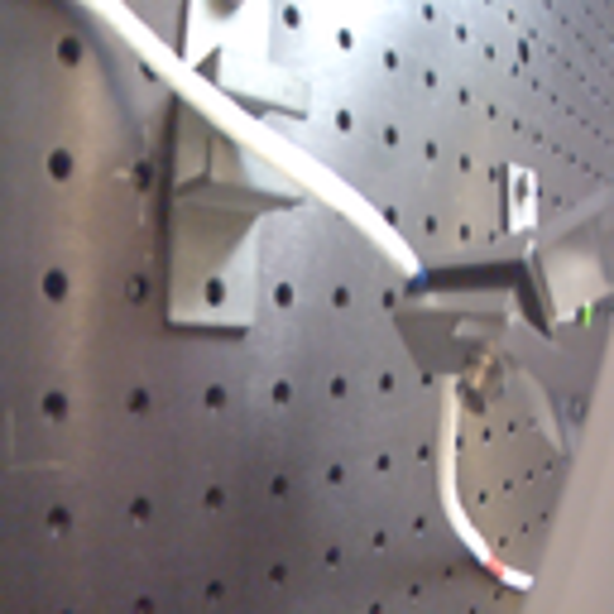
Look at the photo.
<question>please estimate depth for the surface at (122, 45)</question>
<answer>13.1 centimetres</answer>
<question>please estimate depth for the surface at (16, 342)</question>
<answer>11.7 centimetres</answer>
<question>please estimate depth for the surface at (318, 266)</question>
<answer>17.5 centimetres</answer>
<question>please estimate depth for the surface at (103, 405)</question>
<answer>13.1 centimetres</answer>
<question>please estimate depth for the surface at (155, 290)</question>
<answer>14.0 centimetres</answer>
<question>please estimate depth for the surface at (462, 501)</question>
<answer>23.1 centimetres</answer>
